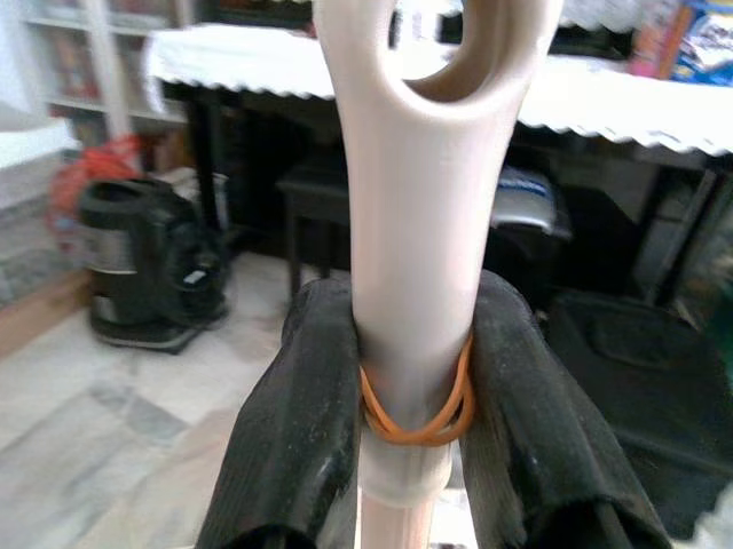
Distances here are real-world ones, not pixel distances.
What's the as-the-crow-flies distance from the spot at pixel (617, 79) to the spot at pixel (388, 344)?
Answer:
~106.1 cm.
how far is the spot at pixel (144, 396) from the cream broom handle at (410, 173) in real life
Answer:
~118.5 cm.
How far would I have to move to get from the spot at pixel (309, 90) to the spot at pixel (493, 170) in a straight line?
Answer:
~107.3 cm.
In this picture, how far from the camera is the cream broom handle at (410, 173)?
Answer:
~6.1 cm.
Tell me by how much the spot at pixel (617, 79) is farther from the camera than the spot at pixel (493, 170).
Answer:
~86.6 cm.
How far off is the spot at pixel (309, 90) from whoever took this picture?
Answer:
~105.0 cm.
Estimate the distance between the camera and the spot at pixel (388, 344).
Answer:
~7.4 cm.
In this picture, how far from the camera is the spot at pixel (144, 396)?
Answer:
~107.7 cm.
